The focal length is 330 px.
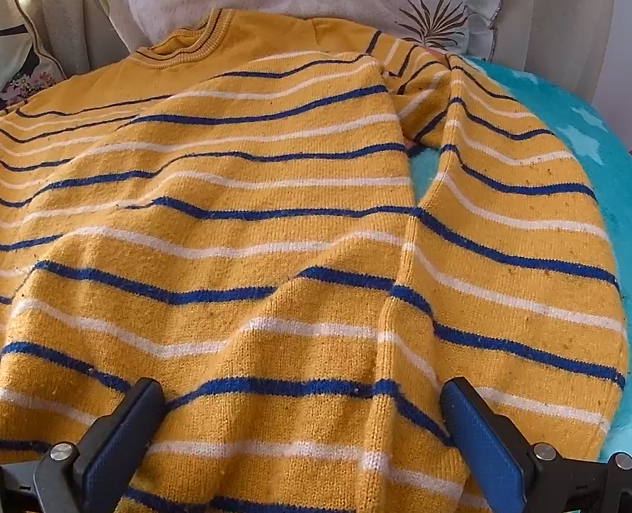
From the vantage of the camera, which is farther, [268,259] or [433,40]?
[433,40]

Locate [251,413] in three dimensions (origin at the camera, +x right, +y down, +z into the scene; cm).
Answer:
(-2.1, 5.1, 9.8)

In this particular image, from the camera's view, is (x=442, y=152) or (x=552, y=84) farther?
(x=552, y=84)

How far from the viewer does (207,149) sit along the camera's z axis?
0.18m

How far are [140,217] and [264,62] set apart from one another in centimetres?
15.2

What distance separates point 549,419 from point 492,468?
52 millimetres

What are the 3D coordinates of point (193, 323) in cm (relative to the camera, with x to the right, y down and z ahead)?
(-4.9, 2.7, 12.5)

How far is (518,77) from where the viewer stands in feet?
0.96

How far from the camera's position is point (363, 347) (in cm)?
11.2

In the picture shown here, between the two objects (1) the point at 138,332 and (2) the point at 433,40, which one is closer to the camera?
(1) the point at 138,332

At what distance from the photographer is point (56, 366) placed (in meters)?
0.09

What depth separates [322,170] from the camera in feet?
0.55

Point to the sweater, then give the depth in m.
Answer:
[222,237], 0.147 m

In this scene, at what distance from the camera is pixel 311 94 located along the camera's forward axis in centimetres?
19.2

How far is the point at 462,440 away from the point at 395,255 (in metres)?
0.08

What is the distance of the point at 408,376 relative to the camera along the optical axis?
0.10m

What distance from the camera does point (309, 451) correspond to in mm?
91

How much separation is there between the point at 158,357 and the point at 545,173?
209 millimetres
